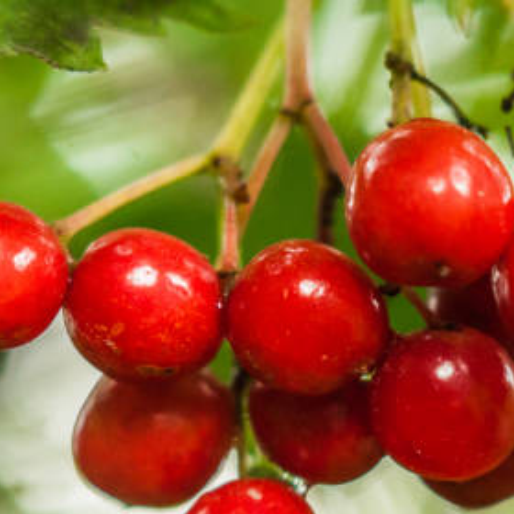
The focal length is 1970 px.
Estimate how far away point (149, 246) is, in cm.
11.2
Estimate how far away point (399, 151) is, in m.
0.11
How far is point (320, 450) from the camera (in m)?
0.12
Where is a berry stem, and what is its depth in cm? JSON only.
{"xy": [199, 160], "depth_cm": 12.6}
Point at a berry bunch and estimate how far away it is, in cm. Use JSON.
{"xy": [347, 349], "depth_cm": 11.2}
